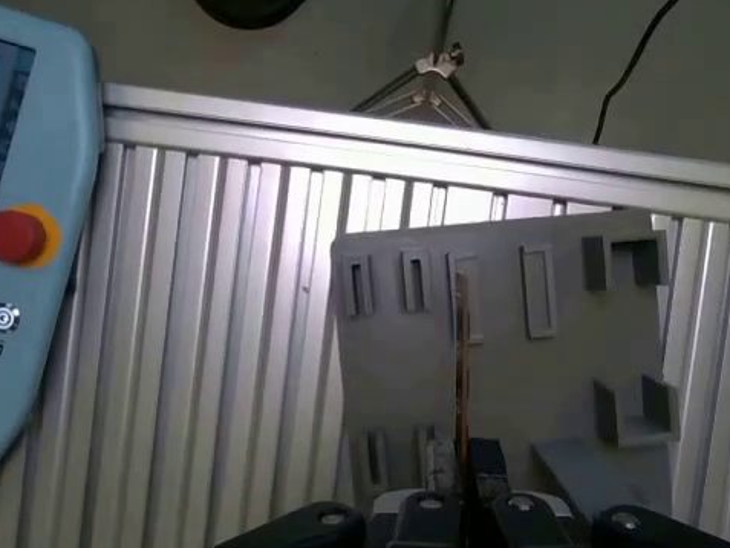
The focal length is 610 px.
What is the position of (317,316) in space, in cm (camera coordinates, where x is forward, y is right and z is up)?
(38.9, -3.0, -2.7)

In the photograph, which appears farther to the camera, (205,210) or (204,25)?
(204,25)

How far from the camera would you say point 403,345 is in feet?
1.25

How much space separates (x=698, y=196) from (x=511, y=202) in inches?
4.92

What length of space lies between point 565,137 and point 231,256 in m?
0.96

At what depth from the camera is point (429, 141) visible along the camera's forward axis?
38.3 cm

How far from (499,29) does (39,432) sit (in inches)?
42.65

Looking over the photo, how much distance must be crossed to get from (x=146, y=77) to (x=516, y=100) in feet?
2.41

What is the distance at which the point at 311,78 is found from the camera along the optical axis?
1198mm

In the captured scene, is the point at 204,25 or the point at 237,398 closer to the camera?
the point at 237,398

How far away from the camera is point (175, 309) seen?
0.40m

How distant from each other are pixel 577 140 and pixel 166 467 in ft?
3.40

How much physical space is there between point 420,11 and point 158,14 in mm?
515

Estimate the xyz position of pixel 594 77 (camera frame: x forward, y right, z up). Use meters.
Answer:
(1.175, 0.460, 0.394)

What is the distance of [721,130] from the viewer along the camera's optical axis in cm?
117.1

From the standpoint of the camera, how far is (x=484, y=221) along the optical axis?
0.38m

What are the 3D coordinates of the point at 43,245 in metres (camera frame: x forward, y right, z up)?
(0.357, -0.183, 0.016)

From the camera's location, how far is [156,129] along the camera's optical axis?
38.8 centimetres

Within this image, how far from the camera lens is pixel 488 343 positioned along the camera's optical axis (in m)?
0.38

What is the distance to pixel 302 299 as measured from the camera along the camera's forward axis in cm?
39.3
